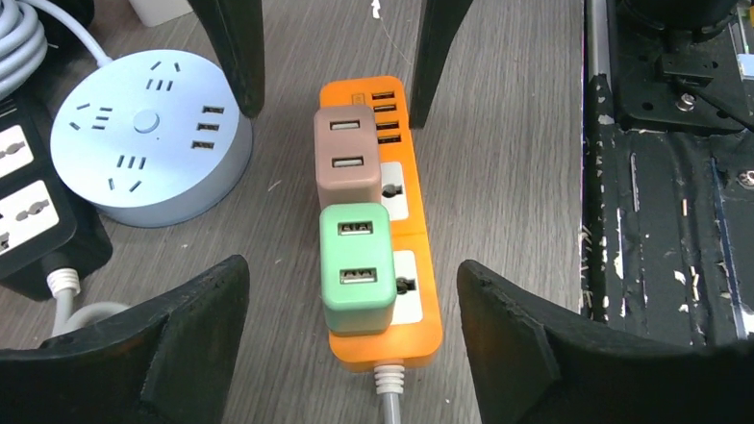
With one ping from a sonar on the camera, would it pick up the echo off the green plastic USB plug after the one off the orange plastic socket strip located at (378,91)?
no
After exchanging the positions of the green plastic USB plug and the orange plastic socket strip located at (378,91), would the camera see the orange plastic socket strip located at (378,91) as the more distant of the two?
no
